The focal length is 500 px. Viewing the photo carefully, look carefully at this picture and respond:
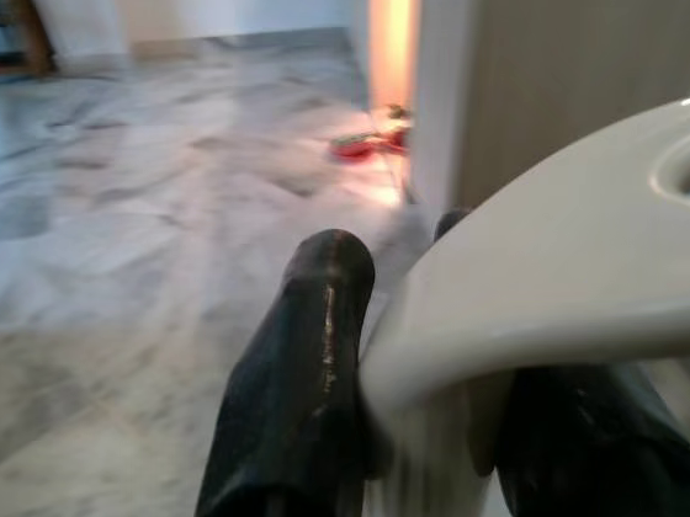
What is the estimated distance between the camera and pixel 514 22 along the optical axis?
2.561ft

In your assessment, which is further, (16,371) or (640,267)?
(16,371)

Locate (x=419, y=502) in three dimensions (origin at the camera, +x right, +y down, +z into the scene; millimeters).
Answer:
(11, 37, 75)

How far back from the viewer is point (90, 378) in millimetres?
983

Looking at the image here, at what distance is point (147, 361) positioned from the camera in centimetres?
100.8

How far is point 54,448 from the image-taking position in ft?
2.891

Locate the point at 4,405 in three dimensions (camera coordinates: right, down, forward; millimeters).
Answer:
(-643, 278, 945)

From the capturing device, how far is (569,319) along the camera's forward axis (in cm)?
6.9

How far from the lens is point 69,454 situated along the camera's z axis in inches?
34.28

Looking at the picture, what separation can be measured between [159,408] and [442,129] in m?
0.758

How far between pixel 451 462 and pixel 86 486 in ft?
3.128

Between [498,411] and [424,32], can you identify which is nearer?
[498,411]

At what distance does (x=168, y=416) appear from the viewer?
0.909 metres

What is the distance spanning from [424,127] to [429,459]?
1.131 meters

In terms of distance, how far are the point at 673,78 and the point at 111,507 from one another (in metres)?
1.196

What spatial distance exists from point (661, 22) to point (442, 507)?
0.978m

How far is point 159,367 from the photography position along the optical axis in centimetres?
99.5

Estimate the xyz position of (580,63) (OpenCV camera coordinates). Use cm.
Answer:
(39.5, -32.7, 82.6)

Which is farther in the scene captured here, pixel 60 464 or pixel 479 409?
pixel 60 464

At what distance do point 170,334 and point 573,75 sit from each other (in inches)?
36.25

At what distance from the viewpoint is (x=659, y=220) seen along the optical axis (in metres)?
0.062
